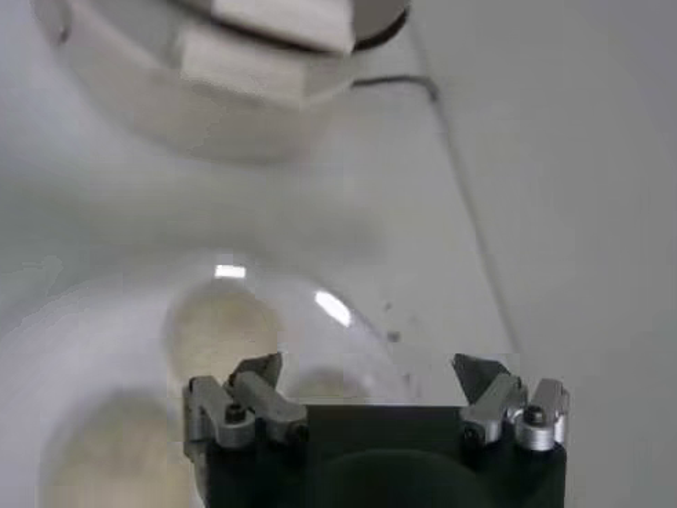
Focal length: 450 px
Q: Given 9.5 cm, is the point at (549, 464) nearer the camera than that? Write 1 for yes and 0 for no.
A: 0
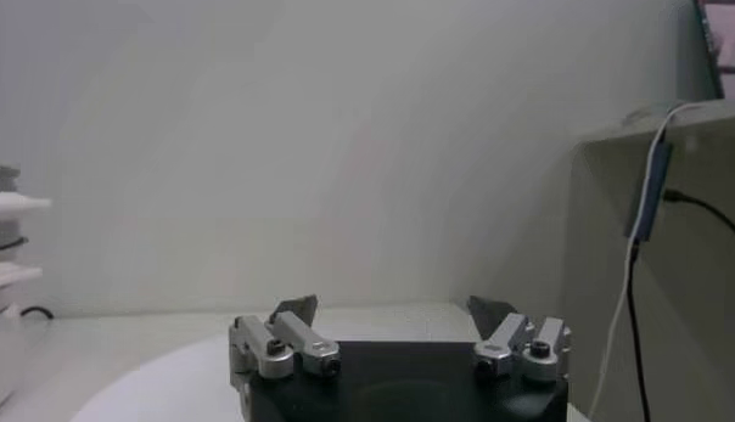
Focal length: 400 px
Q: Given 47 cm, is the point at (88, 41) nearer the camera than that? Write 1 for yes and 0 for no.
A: 0
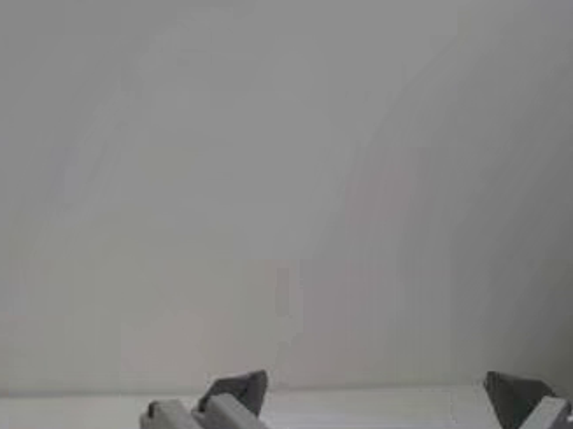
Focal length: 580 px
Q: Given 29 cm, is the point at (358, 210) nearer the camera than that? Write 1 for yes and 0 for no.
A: 0
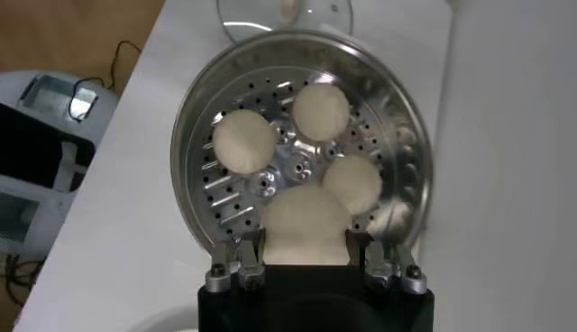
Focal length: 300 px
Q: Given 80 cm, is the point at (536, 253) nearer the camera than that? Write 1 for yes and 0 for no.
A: 1
